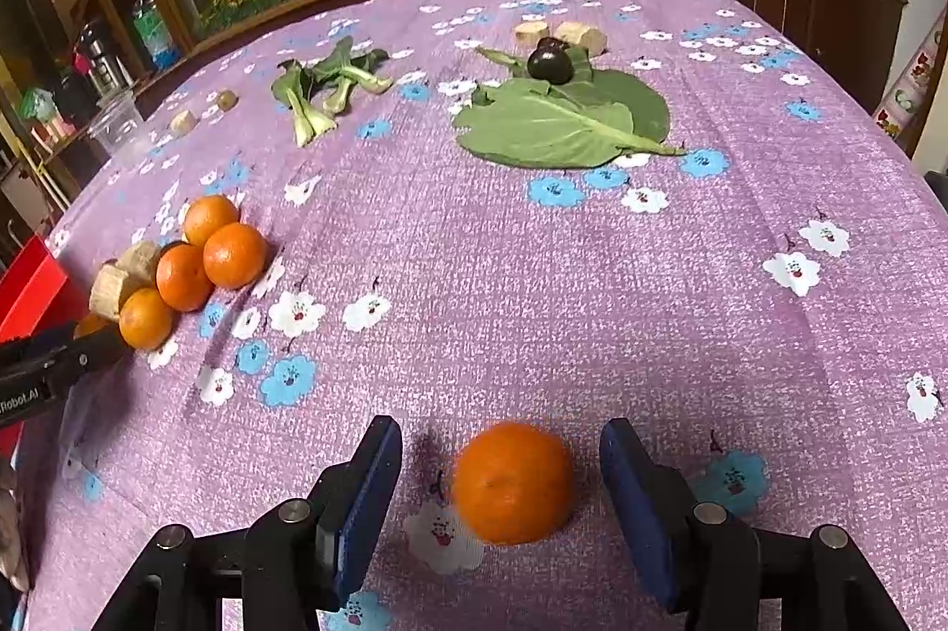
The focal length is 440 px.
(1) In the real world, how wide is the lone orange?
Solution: 3.1 cm
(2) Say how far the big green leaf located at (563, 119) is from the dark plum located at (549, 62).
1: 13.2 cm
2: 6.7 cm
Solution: 2
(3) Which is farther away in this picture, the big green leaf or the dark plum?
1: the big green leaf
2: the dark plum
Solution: 2
